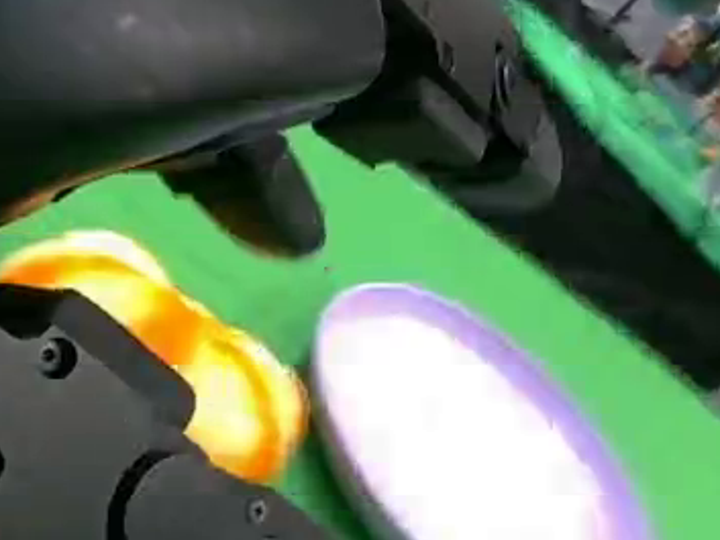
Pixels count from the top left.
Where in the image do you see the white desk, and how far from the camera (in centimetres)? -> not found
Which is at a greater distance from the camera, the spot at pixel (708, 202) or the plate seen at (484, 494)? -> the spot at pixel (708, 202)
